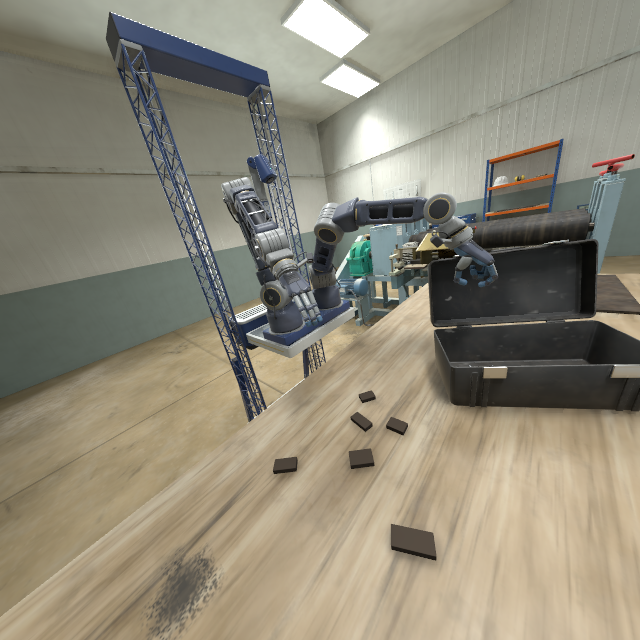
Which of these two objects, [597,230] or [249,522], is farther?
[597,230]

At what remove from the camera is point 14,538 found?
126.4cm

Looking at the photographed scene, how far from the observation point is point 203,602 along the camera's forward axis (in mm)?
342

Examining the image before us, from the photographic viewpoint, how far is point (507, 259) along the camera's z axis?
687 millimetres

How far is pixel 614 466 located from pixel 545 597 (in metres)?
0.278

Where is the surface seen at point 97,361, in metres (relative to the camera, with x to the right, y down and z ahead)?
(-3.445, 0.643, 3.539)

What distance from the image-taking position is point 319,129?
6099 mm

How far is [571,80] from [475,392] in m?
5.596

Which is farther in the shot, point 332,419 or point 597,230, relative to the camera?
point 597,230

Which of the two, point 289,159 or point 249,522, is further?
point 289,159

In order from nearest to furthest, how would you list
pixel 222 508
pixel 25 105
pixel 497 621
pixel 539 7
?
1. pixel 497 621
2. pixel 222 508
3. pixel 25 105
4. pixel 539 7

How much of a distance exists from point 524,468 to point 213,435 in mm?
1820

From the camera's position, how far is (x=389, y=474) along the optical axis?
462mm

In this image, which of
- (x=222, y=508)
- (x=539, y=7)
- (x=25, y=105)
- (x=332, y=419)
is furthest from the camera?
(x=539, y=7)

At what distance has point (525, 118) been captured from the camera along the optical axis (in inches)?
146.11

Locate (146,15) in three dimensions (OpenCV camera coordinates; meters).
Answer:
(-1.954, -3.430, 2.574)

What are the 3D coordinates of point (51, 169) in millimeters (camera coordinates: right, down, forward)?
(-3495, -1959, 2975)

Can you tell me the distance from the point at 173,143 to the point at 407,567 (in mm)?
1298

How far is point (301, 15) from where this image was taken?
9.381 ft

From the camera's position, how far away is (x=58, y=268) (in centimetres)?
316.9

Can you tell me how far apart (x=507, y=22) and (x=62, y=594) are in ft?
21.994

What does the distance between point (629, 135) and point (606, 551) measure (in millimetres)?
5610

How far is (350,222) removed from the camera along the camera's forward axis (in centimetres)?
67.0
